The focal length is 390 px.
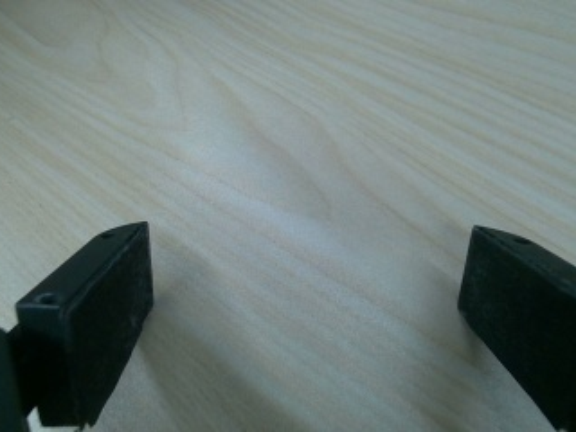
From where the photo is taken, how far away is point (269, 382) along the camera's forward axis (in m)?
0.093

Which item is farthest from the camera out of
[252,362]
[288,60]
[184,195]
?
[288,60]

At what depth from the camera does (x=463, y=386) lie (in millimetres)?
95

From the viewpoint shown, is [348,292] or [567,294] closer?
[567,294]

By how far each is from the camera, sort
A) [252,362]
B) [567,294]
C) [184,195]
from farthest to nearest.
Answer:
[184,195] > [252,362] > [567,294]

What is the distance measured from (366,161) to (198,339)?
74 mm

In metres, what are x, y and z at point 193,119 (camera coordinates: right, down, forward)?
(-0.032, -0.033, 0.131)

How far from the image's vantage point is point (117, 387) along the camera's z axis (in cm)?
9.1

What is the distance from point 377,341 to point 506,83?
0.355 ft

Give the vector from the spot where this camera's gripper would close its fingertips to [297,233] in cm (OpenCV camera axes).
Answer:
(0.0, -0.2, 0.0)

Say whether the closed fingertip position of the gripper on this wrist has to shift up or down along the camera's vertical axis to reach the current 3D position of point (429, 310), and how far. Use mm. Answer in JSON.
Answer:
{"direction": "down", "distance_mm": 18}

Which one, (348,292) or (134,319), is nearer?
(134,319)

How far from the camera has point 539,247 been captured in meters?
0.079

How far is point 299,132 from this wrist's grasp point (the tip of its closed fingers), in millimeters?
39

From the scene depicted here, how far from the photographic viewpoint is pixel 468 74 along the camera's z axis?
147 millimetres

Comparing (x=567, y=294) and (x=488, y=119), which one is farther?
(x=488, y=119)

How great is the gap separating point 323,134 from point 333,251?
0.139ft

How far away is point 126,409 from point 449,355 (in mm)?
78

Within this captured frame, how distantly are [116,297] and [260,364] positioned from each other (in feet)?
0.134

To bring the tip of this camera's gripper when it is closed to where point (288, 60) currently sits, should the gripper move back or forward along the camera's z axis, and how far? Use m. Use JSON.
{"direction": "forward", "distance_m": 0.035}

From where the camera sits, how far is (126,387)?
0.091 meters

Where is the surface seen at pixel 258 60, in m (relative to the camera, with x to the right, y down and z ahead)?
(-0.011, -0.059, 0.147)

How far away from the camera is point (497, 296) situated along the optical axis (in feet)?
0.262

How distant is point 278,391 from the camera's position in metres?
0.092

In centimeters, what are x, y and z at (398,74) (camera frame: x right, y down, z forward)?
(4.1, -5.2, 14.6)

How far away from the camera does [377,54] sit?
151 mm

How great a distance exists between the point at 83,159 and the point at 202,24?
0.075 meters
